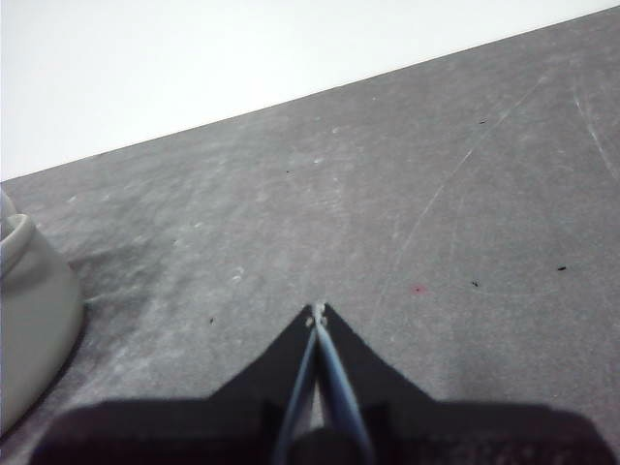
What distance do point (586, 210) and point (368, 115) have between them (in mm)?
335

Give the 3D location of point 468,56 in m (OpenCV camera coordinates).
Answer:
(0.226, -0.262, 0.659)

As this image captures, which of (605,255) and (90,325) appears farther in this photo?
(90,325)

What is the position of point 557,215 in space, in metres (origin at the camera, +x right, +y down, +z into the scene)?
(0.172, -0.011, 0.315)

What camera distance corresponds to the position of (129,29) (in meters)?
0.726

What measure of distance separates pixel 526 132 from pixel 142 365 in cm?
39.6

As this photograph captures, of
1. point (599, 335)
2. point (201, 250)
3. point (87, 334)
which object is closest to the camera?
point (599, 335)

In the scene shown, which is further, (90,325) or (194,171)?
(194,171)

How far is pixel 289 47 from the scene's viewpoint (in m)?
0.722

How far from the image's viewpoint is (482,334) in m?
0.253

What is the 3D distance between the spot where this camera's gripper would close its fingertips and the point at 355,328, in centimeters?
15.9

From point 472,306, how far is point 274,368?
0.211 meters

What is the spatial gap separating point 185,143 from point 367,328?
1.843 feet

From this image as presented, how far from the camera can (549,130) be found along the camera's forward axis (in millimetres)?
413

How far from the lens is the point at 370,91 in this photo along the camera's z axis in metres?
0.668

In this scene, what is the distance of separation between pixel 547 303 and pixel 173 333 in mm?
262

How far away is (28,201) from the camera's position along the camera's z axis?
2.390ft

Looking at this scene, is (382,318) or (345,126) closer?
(382,318)

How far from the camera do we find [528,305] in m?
0.260

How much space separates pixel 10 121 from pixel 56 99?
116mm

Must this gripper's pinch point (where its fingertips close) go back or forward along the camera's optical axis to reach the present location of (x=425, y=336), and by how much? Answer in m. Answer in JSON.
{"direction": "forward", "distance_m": 0.130}

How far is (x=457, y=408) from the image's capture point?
5.7cm

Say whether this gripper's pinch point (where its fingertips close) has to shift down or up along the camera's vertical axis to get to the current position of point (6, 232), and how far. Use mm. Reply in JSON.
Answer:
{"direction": "up", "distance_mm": 25}

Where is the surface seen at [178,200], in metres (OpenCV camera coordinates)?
(-0.174, -0.039, 0.548)

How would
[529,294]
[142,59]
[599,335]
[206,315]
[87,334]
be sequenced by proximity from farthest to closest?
[142,59], [87,334], [206,315], [529,294], [599,335]

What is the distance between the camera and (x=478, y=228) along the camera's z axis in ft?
1.082

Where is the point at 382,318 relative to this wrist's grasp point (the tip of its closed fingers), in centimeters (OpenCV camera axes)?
(4.2, 3.1, 15.2)
